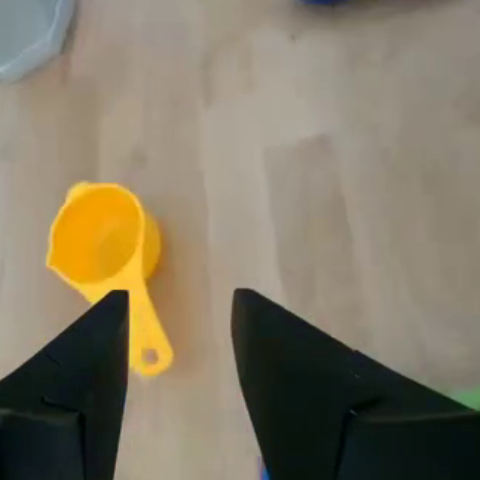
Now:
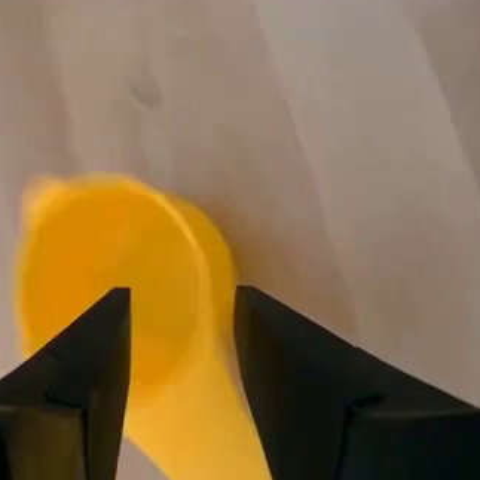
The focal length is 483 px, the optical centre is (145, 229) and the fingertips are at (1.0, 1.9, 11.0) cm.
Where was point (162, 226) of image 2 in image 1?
[131, 218]
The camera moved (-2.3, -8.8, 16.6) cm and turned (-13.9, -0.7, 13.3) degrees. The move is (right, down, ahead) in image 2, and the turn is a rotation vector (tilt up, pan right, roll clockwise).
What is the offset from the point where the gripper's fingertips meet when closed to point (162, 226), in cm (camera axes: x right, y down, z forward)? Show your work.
In image 1: (131, 218)
Lens distortion: small
With the camera's turn undone = (131, 218) rotated by (13.9, 0.7, -13.3) degrees = (120, 102)
Disparity in y = 102 - 226 = -124 px
Pixels from centre = 102 - 229 = -127 px
Depth = (focal length * move down - pixels from centre * move ahead) / disparity = (483 * (-8.8) - (-127) * 16.6) / (-124) = (-4250.4 - (-2108.2)) / (-124) = -2142.2 / (-124) = 17.3 cm
Right of the camera = (x - centre x) * depth / focal length = (162 - 145) * 17.3 / 483 = 0.6 cm
Down from the camera = (y - centre y) * depth / focal length = (226 - 229) * 17.3 / 483 = -0.1 cm
Offset = (right, down, depth) - fingertips = (0.6, -0.1, 17.3) - (1.0, 1.9, 11.0) = (-0.4, -2.0, 6.3) cm
Would the fingertips close on that exact spot? no
